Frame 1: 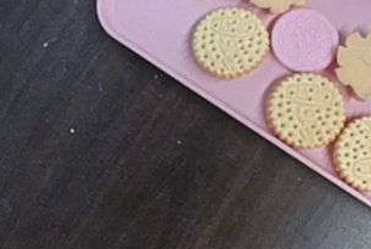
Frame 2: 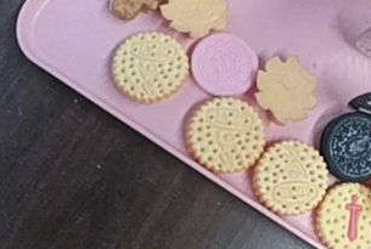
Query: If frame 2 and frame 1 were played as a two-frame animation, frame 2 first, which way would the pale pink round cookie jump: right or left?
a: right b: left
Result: a
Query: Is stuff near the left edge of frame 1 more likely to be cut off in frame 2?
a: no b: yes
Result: b
